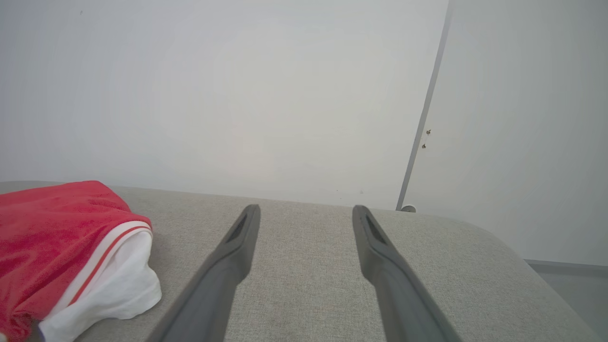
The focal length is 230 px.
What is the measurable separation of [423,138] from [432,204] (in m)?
0.204

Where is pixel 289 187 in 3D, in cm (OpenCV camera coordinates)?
(-4.1, -0.5, 63.5)

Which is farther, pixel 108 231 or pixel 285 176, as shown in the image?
pixel 285 176

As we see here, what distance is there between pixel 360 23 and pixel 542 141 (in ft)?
1.846

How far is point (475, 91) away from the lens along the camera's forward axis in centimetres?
55.3

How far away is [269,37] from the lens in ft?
1.595

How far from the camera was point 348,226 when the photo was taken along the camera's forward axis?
0.380m

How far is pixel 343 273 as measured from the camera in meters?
0.279

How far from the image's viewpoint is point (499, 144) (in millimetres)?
602

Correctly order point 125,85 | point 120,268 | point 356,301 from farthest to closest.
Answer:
point 125,85 → point 356,301 → point 120,268

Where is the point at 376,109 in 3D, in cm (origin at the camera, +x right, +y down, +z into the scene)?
(16.3, -18.1, 53.5)

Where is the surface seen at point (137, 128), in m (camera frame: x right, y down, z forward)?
(-0.429, -0.155, 0.588)

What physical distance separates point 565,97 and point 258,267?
80.7 centimetres

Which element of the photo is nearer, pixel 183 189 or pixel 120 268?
pixel 120 268

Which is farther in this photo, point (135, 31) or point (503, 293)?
point (135, 31)

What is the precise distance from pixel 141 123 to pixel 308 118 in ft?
1.382

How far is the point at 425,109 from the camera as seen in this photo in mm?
545

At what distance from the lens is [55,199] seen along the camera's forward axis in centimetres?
26.4

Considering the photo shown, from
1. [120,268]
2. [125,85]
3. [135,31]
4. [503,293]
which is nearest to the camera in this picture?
[120,268]

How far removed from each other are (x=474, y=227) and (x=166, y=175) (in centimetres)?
74.6

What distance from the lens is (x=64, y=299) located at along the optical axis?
0.626 ft

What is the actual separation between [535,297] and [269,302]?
33.0 centimetres

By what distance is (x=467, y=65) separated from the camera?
0.529 meters
